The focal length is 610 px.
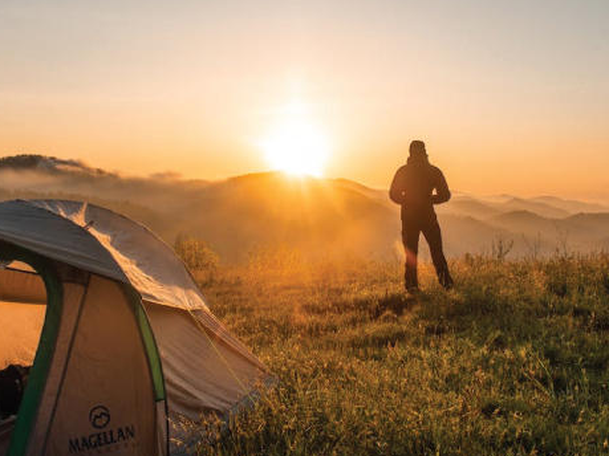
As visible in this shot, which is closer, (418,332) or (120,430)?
(120,430)

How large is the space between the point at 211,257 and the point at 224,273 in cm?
421

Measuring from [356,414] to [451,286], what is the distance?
612 cm

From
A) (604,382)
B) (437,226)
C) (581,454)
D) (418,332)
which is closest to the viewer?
(581,454)

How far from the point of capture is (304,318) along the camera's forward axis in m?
9.95

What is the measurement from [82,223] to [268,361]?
2.99 metres

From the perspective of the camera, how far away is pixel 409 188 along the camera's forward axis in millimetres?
11182

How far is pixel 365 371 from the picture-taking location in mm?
6580

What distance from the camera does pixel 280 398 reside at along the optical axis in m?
5.83

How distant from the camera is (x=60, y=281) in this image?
4924 millimetres

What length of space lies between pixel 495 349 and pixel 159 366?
4383 mm

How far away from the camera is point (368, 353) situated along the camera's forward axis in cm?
776

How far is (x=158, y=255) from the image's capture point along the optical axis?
20.0ft

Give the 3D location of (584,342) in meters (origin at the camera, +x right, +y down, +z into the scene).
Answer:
(3.31, 1.36, 7.35)

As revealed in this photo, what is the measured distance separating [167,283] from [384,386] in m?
2.38

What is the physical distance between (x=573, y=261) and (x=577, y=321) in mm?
3247

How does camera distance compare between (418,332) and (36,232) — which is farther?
(418,332)

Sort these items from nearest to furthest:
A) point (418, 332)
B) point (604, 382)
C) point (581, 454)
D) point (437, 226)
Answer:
point (581, 454)
point (604, 382)
point (418, 332)
point (437, 226)

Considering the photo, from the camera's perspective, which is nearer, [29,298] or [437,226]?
[29,298]

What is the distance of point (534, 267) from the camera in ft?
37.0

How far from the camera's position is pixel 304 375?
686cm

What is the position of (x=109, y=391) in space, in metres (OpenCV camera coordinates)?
(-1.60, 1.34, 4.90)

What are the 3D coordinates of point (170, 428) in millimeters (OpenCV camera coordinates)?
(-1111, 1668, 4975)
